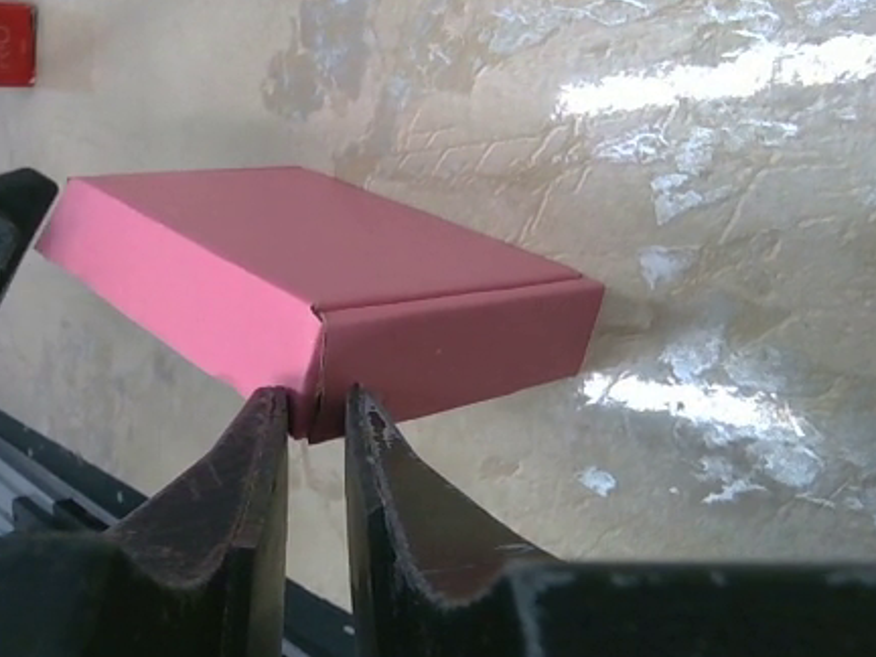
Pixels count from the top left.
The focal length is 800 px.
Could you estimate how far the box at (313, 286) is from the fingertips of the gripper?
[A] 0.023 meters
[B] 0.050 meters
A
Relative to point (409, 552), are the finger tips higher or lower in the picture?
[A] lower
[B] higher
B
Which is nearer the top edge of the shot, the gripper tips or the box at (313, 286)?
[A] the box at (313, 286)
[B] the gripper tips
A
